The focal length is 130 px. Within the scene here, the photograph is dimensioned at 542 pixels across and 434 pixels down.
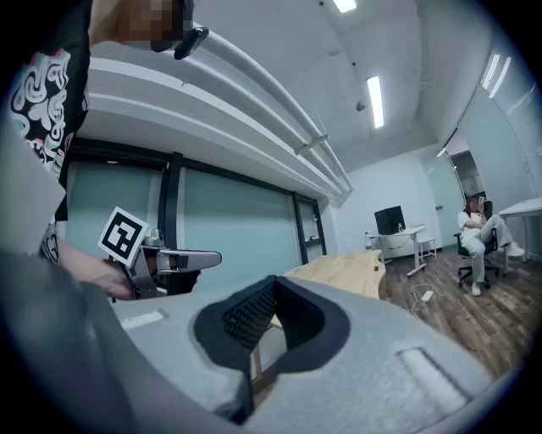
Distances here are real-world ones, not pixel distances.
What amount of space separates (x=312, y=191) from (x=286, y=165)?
75.3 centimetres

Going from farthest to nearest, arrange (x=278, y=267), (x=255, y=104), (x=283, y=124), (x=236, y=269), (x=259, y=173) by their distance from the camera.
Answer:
(x=278, y=267), (x=259, y=173), (x=236, y=269), (x=283, y=124), (x=255, y=104)

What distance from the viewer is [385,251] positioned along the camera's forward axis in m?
2.505

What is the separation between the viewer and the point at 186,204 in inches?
37.03

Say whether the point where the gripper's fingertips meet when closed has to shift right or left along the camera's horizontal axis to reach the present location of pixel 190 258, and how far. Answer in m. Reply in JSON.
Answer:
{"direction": "left", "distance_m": 0.124}

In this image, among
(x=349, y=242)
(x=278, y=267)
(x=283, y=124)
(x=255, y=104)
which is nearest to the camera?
(x=255, y=104)

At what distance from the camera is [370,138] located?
9.159ft

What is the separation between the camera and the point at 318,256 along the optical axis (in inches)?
96.61

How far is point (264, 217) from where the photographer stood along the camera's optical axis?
1.597 m

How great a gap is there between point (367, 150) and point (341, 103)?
5.515 ft

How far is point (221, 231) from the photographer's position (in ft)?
3.719

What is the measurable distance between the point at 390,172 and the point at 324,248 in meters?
2.618

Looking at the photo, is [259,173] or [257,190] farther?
[257,190]

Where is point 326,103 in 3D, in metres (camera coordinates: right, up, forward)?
(1.007, 2.139, 1.913)

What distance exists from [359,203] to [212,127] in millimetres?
3558

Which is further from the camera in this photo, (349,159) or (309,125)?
(349,159)

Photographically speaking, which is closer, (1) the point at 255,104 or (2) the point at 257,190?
(1) the point at 255,104

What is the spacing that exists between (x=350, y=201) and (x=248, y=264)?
318.8 cm

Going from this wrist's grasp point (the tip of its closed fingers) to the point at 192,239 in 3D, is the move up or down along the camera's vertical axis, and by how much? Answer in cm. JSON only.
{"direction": "down", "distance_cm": 14.5}

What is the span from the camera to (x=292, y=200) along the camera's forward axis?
2.183 meters

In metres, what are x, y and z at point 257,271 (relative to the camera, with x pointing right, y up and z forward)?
(-0.186, -0.620, 1.328)

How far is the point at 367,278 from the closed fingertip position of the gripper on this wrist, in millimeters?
822

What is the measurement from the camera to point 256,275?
4.283 ft

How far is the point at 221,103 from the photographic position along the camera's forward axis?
2.622ft

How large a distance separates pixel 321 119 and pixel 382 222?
2459 millimetres

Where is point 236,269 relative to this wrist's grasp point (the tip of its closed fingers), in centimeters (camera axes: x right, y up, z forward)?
(-35.3, -46.9, 105.0)

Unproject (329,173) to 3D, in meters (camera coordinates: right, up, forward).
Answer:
(0.946, 0.717, 2.060)
